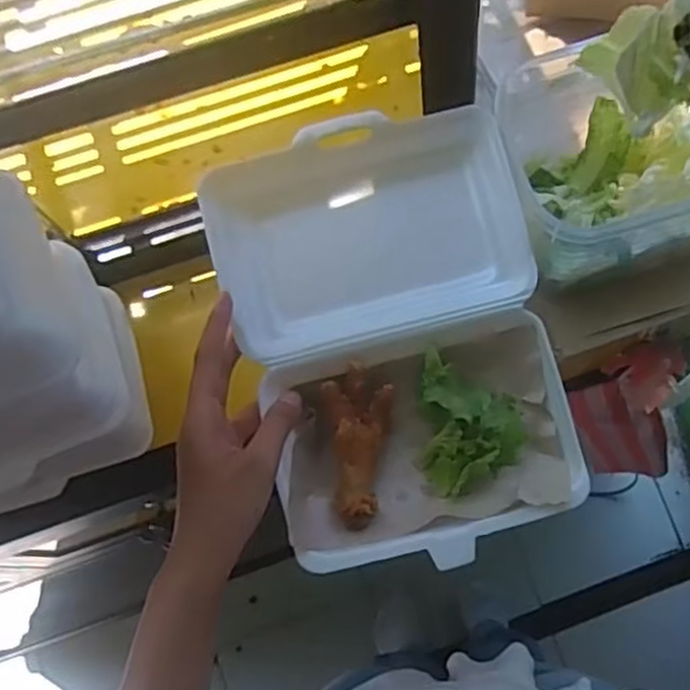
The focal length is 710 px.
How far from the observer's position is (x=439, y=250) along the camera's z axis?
1.570 feet

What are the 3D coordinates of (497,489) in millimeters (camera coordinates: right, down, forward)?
(96, 91, 430)

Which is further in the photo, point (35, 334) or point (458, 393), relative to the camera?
point (458, 393)

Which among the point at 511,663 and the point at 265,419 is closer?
the point at 265,419

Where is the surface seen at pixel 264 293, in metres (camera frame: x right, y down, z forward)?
(-0.049, -0.031, 0.477)

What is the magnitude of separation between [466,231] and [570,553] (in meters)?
0.977

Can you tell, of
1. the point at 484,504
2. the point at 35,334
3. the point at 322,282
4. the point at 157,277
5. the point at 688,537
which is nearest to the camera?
the point at 35,334

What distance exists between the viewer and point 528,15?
62.5 centimetres

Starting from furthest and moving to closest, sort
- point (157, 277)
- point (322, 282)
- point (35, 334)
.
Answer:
point (157, 277)
point (322, 282)
point (35, 334)

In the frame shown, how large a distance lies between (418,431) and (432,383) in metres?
0.039

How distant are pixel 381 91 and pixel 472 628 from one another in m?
0.957

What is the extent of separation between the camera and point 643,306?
53.5 centimetres

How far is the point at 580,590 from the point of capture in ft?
4.107

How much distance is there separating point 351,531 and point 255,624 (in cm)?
97.1

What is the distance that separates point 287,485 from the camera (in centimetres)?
43.2

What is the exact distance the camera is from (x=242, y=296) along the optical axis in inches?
18.56

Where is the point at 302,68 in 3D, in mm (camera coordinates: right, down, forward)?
(-30, -217, 605)

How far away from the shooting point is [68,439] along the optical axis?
0.442 metres

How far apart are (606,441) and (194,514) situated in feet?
1.750

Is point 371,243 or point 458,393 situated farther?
point 371,243

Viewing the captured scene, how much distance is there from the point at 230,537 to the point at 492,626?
3.156 feet

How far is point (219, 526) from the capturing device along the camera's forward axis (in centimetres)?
39.9

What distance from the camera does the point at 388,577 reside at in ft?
4.229
